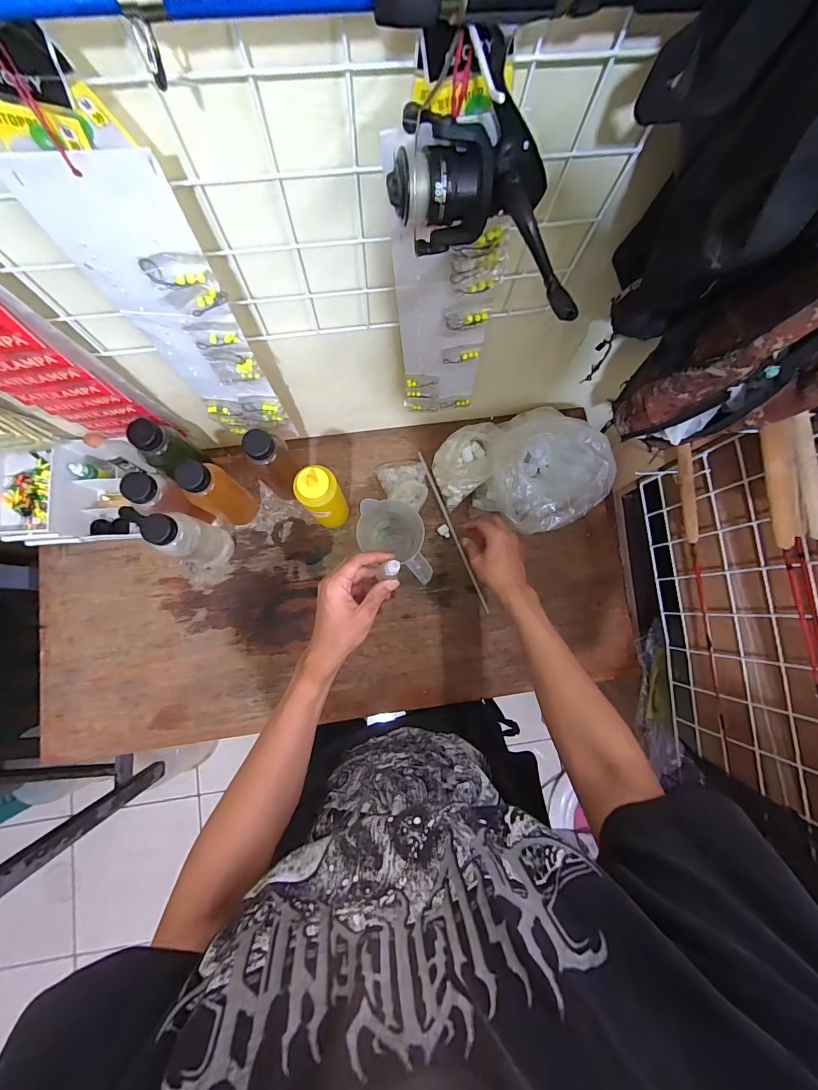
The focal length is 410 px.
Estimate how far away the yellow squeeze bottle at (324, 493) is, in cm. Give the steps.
Endpoints: (299, 470), (347, 520)
Actual size ≈ 10.7 cm
Size in the image = √((347 − 299)² + (520 − 470)²) = 69 px
Distance = focal length × actual size / size in the image = 410 × 10.7 / 69 = 63.6 cm
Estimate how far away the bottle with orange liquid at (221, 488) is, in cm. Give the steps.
Endpoints: (180, 463), (250, 523)
Actual size ≈ 14.1 cm
Size in the image = √((250 − 180)² + (523 − 463)²) = 92 px
Distance = focal length × actual size / size in the image = 410 × 14.1 / 92 = 62.8 cm
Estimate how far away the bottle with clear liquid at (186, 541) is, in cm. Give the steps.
Endpoints: (139, 522), (232, 554)
Actual size ≈ 14.8 cm
Size in the image = √((232 − 139)² + (554 − 522)²) = 98 px
Distance = focal length × actual size / size in the image = 410 × 14.8 / 98 = 61.9 cm
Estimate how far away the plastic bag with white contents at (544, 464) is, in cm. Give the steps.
Endpoints: (475, 491), (611, 491)
Actual size ≈ 23.0 cm
Size in the image = 611 − 475 = 136 px
Distance = focal length × actual size / size in the image = 410 × 23.0 / 136 = 69.3 cm
